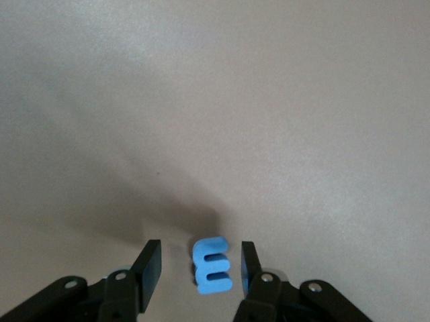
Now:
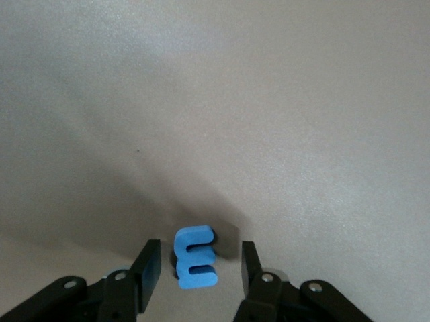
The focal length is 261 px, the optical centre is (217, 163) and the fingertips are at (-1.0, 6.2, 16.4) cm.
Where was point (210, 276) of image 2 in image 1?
[225, 282]
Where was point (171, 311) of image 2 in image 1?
[191, 315]
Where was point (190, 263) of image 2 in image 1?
[207, 270]
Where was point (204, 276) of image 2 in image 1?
[220, 281]
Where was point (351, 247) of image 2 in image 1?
[350, 251]
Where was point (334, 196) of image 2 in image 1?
[332, 206]
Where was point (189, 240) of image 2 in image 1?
[206, 250]
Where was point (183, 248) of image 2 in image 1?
[201, 257]
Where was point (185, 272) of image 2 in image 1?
[203, 278]
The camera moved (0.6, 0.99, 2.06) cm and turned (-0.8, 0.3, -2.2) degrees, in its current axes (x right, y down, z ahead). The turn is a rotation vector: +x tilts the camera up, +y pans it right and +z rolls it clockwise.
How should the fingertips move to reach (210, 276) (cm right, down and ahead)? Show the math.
Match in image 1: (225, 282)
Lens distortion: small
With the camera's turn undone = (225, 282) rotated by (0.8, -0.3, 2.2) degrees = (219, 278)
Disparity in x = 219 − 210 = 9 px, too small to triangulate
Depth ≈ 15.5 cm
Right of the camera = (x − centre x) × depth / focal length = (210 − 217) × 15.5 / 261 = -0.4 cm
Down from the camera = (y − centre y) × depth / focal length = (276 − 163) × 15.5 / 261 = 6.7 cm
Offset = (right, down, depth) − fingertips = (-0.4, 6.7, 15.5) − (-1.0, 6.2, 16.4) = (0.6, 0.5, -0.9) cm
Is that point where the fingertips would close? yes
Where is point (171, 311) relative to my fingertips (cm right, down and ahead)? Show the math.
Match in image 1: (191, 315)
Lens distortion: small
With the camera's turn undone = (191, 315) rotated by (0.8, -0.3, 2.2) degrees = (184, 309)
Disparity in x = 184 − 171 = 13 px
Pixels from centre = 184 − 217 = -33 px
Depth = (focal length × move right − pixels from centre × move ahead) / disparity = (261 × 0.6 − (-33) × 2.06) / 13 = (156.6 − (-67.98)) / 13 = 224.58 / 13 = 17.3 cm
Right of the camera = (x − centre x) × depth / focal length = (171 − 217) × 17.3 / 261 = -3.0 cm
Down from the camera = (y − centre y) × depth / focal length = (311 − 163) × 17.3 / 261 = 9.8 cm
Offset = (right, down, depth) − fingertips = (-3.0, 9.8, 17.3) − (-1.0, 6.2, 16.4) = (-2.0, 3.6, 0.9) cm
Is that point where the fingertips would close? no
